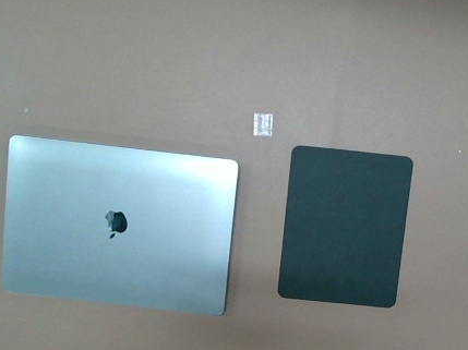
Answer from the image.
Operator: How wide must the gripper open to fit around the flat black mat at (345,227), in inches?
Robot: 6 inches
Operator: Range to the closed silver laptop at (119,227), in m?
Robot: 0.57 meters
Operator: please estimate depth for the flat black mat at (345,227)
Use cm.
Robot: 57 centimeters
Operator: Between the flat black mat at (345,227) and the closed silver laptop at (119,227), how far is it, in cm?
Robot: 30 centimeters
